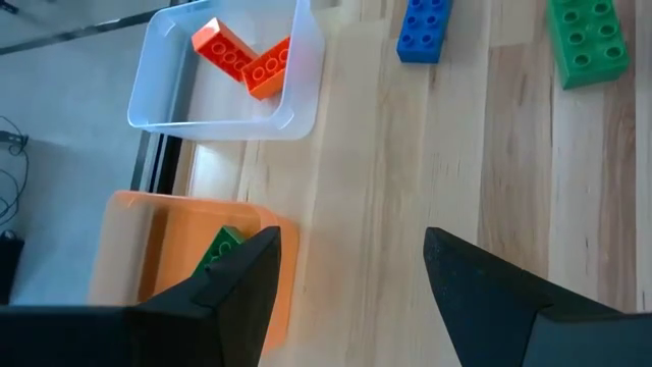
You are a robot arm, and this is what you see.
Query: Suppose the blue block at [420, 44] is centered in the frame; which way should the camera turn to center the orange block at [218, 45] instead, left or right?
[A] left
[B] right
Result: A
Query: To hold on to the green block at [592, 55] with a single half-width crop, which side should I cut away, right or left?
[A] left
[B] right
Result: A
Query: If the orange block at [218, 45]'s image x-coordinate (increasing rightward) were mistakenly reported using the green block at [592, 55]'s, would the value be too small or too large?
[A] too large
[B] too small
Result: A
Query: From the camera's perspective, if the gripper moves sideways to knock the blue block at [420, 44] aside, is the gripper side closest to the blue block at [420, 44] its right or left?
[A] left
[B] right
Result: B
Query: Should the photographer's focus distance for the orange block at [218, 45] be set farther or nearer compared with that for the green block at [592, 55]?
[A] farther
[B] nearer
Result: A
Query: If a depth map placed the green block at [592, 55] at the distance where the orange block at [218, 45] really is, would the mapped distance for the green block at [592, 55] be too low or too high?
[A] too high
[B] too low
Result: A
